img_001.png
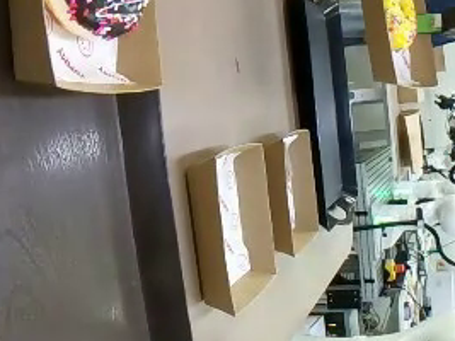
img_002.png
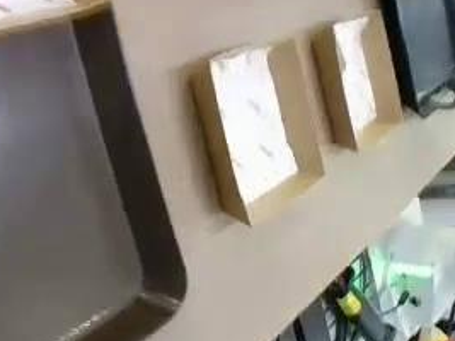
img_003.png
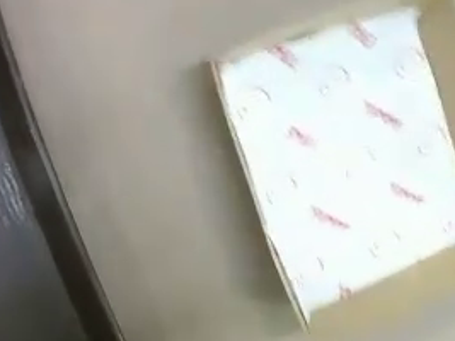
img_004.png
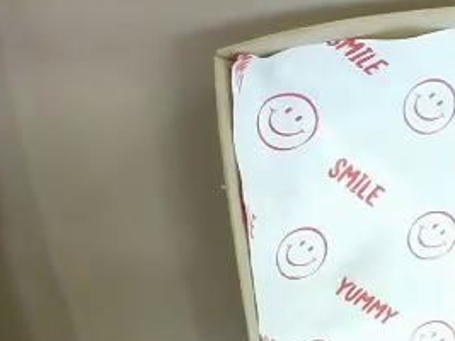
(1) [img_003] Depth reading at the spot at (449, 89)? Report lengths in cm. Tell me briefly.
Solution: 31.3 cm, roughly.
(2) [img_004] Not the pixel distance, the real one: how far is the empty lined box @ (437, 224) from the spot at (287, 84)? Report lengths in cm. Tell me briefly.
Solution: About 7.0 cm apart.
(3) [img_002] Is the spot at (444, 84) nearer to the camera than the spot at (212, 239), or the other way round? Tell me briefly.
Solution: That's the spot at (212, 239).
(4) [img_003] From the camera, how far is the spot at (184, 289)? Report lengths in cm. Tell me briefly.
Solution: Maybe 29.9 cm.
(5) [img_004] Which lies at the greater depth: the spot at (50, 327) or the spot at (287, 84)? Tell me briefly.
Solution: The spot at (50, 327), it's more distant.
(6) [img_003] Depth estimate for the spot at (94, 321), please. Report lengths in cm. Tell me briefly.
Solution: 28.4 cm or so.
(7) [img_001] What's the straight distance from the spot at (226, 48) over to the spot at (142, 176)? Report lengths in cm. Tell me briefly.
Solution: My estimate is 25.2 cm.
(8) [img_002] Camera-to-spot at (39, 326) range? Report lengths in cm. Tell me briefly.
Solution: It's 37.7 cm away.
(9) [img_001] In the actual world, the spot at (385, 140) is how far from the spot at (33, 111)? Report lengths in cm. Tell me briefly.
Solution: Somewhere around 256.8 cm.
